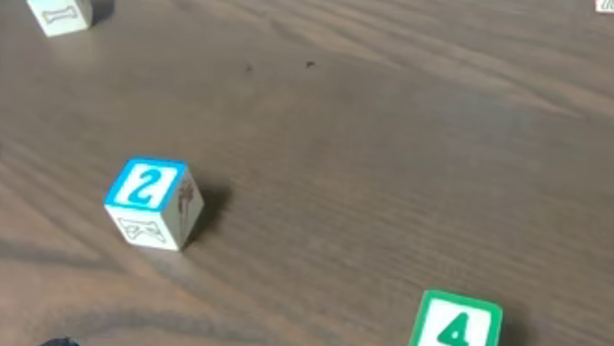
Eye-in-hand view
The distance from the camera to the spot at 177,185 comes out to 0.280 m.
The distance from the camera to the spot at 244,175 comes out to 0.318 m.
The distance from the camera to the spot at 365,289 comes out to 0.262 m.
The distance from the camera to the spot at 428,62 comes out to 0.355 m.
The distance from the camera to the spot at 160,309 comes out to 0.274 m.
